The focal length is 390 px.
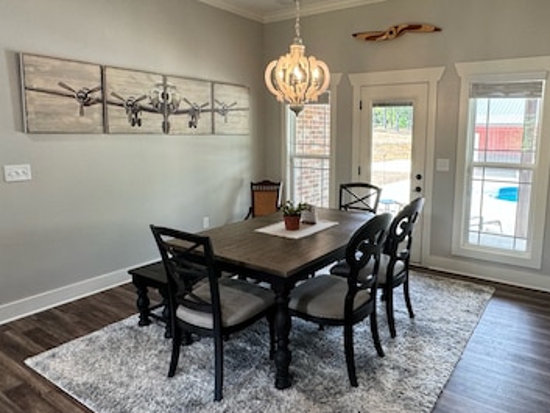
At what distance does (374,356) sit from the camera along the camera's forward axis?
100 inches

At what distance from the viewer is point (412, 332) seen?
2.81 m

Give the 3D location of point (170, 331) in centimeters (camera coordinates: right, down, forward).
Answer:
(-69, 85, 287)

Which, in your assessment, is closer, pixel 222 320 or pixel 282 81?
pixel 222 320

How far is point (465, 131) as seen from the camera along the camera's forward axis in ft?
11.8

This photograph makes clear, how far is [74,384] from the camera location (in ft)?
8.15

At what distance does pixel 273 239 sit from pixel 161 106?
82.6 inches

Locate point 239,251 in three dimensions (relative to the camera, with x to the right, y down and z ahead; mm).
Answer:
(-192, 263, 2423)

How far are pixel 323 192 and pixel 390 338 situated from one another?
2.44m

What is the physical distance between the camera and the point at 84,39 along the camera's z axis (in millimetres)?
3461

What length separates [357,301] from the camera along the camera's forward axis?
2.35 m

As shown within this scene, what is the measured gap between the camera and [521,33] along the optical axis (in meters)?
3.18

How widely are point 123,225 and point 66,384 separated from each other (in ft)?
5.65

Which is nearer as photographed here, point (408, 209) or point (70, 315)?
point (408, 209)

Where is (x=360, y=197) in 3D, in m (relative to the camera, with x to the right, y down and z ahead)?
(0.99, -0.12, 4.31)

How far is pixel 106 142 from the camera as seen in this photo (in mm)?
3711

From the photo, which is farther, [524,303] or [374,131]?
[374,131]

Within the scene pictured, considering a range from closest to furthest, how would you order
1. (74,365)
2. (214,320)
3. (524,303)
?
(214,320), (74,365), (524,303)

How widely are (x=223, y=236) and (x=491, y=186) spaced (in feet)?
8.67

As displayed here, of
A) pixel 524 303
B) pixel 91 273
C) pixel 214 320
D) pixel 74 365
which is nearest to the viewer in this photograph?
pixel 214 320

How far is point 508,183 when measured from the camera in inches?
138

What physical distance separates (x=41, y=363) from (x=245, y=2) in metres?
3.90

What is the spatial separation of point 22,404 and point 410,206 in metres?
2.50
